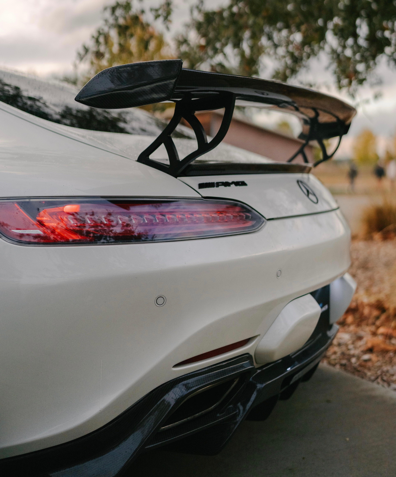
**Question:** If I'm looking through this camera, how far away is the amg badge?
A. 10.2ft
B. 6.7ft
**Answer:** B

**Question:** What is the direct line distance between the rear reflector at (x=214, y=353) and the trunk lid at (x=269, y=193)?
A. 3.3ft
B. 1.8ft
C. 0.6ft
D. 1.0ft
**Answer:** B

